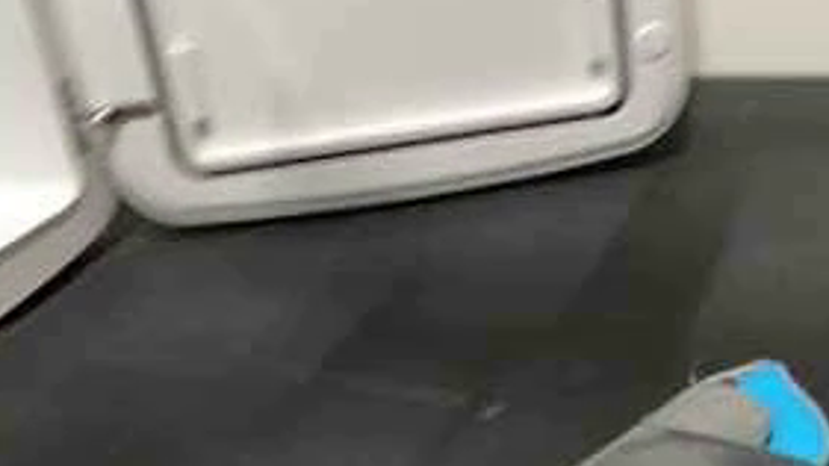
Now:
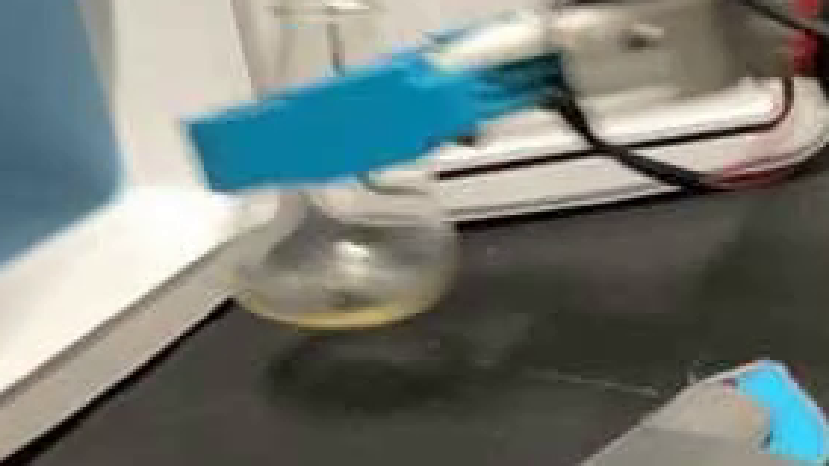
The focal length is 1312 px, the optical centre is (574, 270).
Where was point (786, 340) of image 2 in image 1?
[612, 342]
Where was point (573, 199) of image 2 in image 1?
[410, 189]
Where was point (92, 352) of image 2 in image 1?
out of view
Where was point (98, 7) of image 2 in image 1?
out of view
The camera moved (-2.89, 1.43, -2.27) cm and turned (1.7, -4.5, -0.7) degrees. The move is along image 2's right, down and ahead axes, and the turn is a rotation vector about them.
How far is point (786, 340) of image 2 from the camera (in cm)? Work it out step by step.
Match in image 1: (612, 342)
Lens distortion: small
With the camera's turn undone = (612, 342) rotated by (-1.7, 4.5, 0.7) degrees = (715, 383)
Shift in x = 715 − 786 = -71 px
Pixels from centre = 715 − 574 = 141 px
Depth = (focal length × move right − pixels from centre × move ahead) ÷ shift = (1312 × (-2.89) − 141 × (-2.27)) ÷ (-71) = (-3791.68 − (-320.07)) ÷ (-71) = -3471.61 ÷ (-71) = 48.9 cm
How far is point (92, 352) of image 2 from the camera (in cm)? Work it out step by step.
Match in image 1: out of view, so can't triangulate
Depth by eye ≈ 51.4 cm
